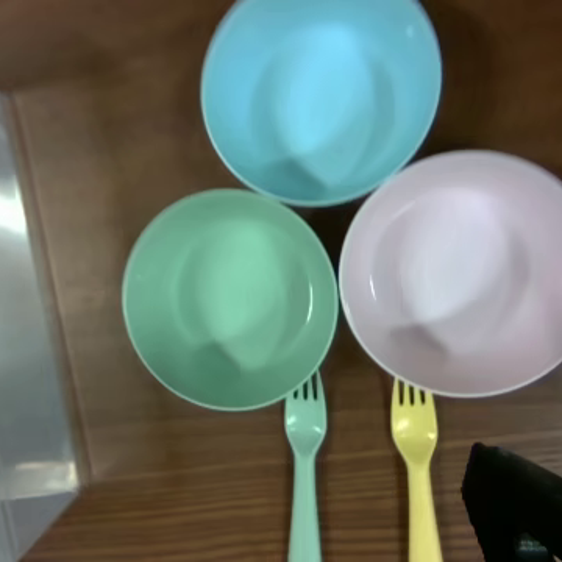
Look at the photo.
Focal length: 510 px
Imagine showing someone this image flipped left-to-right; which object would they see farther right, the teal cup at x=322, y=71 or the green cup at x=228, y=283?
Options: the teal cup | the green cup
the green cup
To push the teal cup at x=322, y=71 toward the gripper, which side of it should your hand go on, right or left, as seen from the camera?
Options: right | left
right
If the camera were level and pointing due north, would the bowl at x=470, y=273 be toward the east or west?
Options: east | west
east
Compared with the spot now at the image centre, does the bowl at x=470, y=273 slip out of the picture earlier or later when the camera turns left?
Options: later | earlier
earlier
